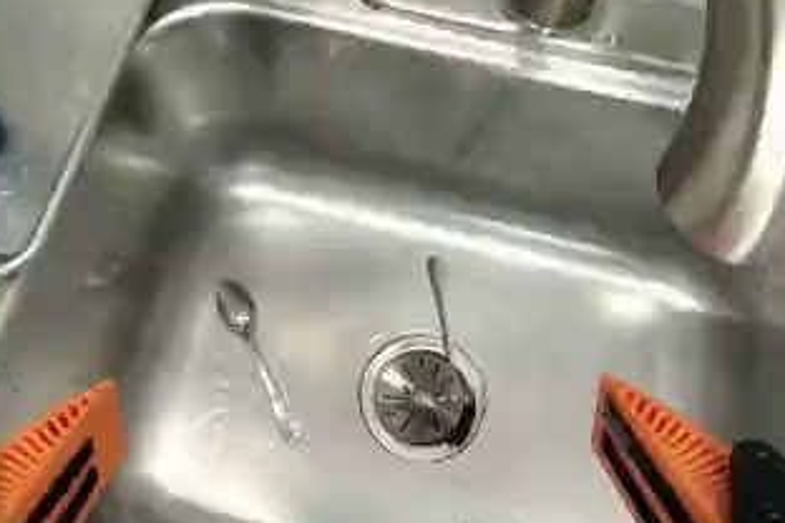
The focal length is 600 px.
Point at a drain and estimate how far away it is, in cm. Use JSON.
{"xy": [421, 396], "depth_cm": 54.7}
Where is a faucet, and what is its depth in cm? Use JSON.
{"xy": [751, 169], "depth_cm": 17.4}
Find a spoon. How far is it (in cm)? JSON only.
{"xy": [237, 308], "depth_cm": 55.3}
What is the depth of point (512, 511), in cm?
51.4
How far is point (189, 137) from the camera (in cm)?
49.7
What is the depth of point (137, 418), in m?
0.517
